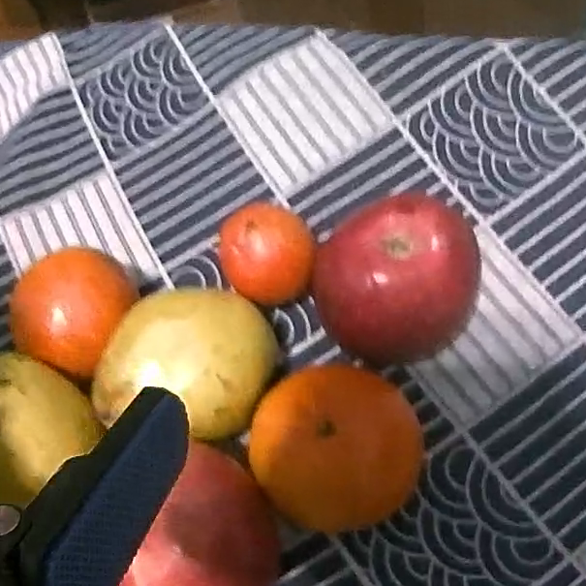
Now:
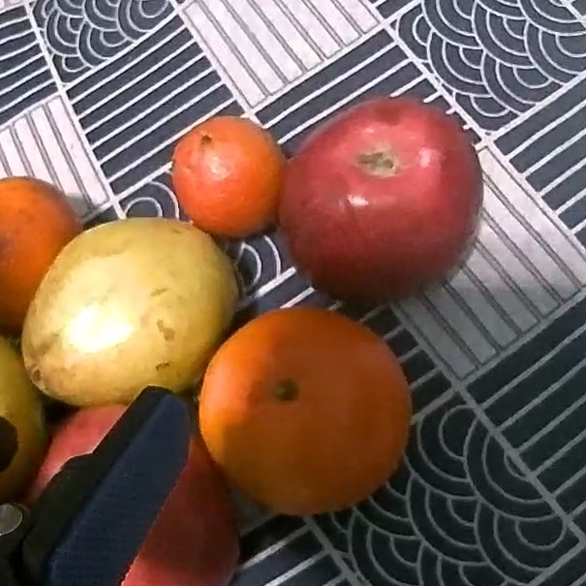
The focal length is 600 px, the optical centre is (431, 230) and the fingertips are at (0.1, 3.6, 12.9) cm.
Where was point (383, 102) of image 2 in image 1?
[400, 195]
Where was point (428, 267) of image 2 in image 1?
[437, 332]
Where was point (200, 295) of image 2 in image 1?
[248, 353]
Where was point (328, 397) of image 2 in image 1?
[356, 435]
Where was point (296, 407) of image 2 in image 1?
[329, 442]
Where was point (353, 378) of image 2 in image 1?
[377, 419]
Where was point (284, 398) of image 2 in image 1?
[319, 435]
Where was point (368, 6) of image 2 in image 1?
[383, 106]
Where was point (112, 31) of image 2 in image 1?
[154, 117]
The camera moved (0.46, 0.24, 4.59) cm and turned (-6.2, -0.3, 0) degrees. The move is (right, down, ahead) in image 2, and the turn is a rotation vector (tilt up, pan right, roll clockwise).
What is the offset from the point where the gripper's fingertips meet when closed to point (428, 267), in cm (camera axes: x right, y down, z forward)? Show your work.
Same point in image 1: (437, 332)
Lens distortion: small
Corrected for the turn = (437, 332) rotated by (6.2, 0.3, 0) degrees = (440, 266)
Disparity in x = 440 − 428 = 12 px
Pixels from centre = 440 − 431 = 9 px
Depth = (focal length × move right − pixels from centre × move ahead) ÷ disparity = (600 × 0.46 − 9 × 4.59) ÷ 12 = (276 − 41.31) ÷ 12 = 234.69 ÷ 12 = 19.6 cm
Right of the camera = (x − centre x) × depth ÷ focal length = (428 − 431) × 19.6 ÷ 600 = -0.1 cm
Down from the camera = (y − centre y) × depth ÷ focal length = (267 − 230) × 19.6 ÷ 600 = 1.2 cm
Offset = (right, down, depth) − fingertips = (-0.1, 1.2, 19.6) − (0.1, 3.6, 12.9) = (-0.2, -2.4, 6.7) cm
Would the fingertips close on that exact spot? no
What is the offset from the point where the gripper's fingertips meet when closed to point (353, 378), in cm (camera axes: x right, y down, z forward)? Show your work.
Same point in image 1: (377, 419)
Lens distortion: small
Corrected for the turn = (377, 419) rotated by (6.2, 0.3, 0) degrees = (382, 350)
Disparity in x = 382 − 353 = 29 px
Pixels from centre = 382 − 431 = -49 px
Depth = (focal length × move right − pixels from centre × move ahead) ÷ disparity = (600 × 0.46 − (-49) × 4.59) ÷ 29 = (276 − (-224.91)) ÷ 29 = 500.91 ÷ 29 = 17.3 cm
Right of the camera = (x − centre x) × depth ÷ focal length = (353 − 431) × 17.3 ÷ 600 = -2.2 cm
Down from the camera = (y − centre y) × depth ÷ focal length = (378 − 230) × 17.3 ÷ 600 = 4.3 cm
Offset = (right, down, depth) − fingertips = (-2.2, 4.3, 17.3) − (0.1, 3.6, 12.9) = (-2.3, 0.7, 4.4) cm
Would the fingertips close on that exact spot? no
